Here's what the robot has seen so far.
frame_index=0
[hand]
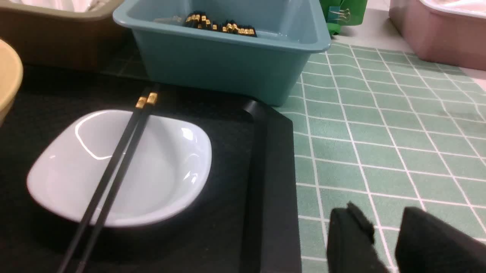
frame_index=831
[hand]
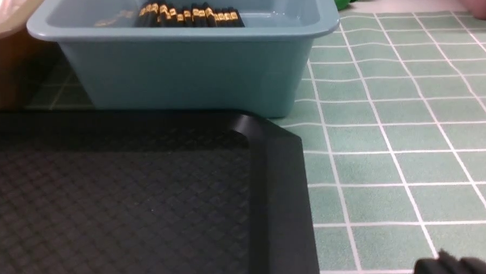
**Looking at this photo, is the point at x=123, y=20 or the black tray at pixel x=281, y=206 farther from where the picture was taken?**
The point at x=123, y=20

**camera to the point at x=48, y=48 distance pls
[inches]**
About 18.8 in

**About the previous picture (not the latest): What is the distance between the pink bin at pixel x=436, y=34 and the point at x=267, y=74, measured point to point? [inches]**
About 13.4 in

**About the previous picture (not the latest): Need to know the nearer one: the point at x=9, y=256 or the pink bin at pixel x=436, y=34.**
The point at x=9, y=256

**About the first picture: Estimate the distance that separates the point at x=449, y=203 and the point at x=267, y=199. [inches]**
About 7.4 in

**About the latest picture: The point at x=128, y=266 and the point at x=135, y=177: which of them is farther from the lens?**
The point at x=135, y=177

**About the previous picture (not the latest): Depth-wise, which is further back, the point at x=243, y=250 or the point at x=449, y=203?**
The point at x=449, y=203

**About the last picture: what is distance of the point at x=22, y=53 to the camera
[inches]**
About 16.5 in

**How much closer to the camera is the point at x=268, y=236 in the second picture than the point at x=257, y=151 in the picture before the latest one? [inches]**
2.3 in

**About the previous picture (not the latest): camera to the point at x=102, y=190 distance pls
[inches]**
About 10.4 in

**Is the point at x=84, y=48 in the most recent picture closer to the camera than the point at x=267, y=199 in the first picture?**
No

